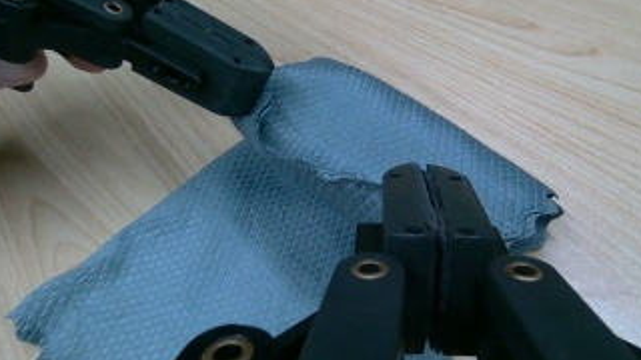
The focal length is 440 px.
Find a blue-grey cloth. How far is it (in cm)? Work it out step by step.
Location: (225, 259)
Opposite edges: (17, 328), (463, 133)
Apparent span = sqrt((463 - 17)**2 + (328 - 133)**2) = 487 px
Actual span ~ 17.2 cm
Depth = focal length * actual span / apparent span = 440 * 17.2 / 487 = 15.5 cm
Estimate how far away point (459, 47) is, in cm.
21.5
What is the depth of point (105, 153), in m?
0.203
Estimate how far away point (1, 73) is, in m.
0.127
